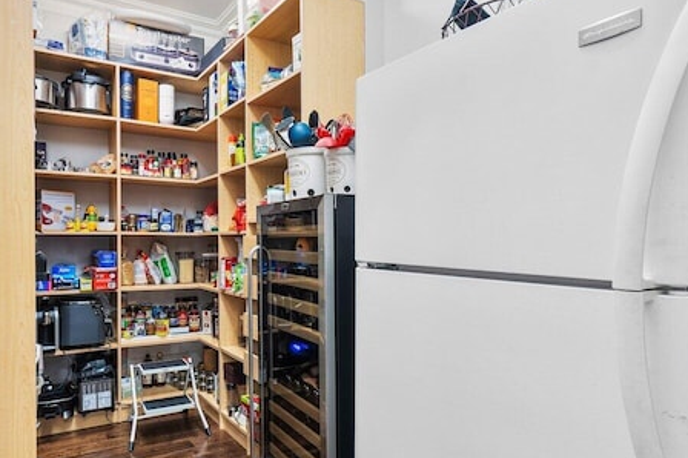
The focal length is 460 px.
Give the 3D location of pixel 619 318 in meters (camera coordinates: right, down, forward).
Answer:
(0.38, 0.13, 0.68)

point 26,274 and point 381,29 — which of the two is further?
point 381,29

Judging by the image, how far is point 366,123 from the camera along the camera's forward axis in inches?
48.3

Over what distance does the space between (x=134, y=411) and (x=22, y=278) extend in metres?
2.01

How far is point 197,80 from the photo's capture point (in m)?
3.63

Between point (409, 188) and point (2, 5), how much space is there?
1240mm

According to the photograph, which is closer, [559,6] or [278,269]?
[559,6]

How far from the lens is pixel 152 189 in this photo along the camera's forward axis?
3721 mm

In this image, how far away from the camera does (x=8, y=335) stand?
4.01 feet

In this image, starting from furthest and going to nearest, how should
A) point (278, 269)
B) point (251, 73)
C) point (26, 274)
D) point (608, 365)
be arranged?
point (251, 73), point (278, 269), point (26, 274), point (608, 365)

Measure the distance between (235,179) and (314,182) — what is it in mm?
1489

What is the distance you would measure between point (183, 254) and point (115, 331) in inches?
32.7

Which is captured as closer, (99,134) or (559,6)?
(559,6)

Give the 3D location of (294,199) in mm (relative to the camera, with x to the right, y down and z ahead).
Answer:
(-217, -122, 1934)

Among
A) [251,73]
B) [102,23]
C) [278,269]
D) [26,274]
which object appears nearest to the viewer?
[26,274]

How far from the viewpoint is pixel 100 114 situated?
3221 mm

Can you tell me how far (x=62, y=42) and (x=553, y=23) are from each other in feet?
12.0

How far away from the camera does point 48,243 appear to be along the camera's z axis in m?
3.25

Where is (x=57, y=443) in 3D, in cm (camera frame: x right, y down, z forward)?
(-191, 143, 283)

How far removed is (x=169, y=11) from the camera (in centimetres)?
375

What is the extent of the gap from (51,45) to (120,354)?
2.21 meters

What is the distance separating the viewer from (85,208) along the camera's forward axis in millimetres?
3398

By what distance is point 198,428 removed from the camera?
3.16 metres
